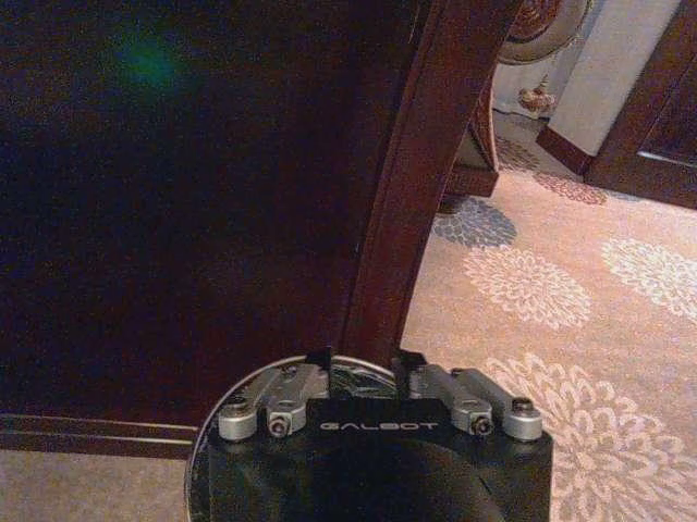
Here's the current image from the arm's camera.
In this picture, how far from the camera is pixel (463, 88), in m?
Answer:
0.360 m.
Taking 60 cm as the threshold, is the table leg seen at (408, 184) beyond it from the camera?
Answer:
No.
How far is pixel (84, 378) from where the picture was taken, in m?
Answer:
0.501 m.
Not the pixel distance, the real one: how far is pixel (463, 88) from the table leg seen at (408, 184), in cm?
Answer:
9.8 cm.
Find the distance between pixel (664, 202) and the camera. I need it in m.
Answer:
1.824 m.
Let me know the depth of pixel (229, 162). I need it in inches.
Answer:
15.1 in.
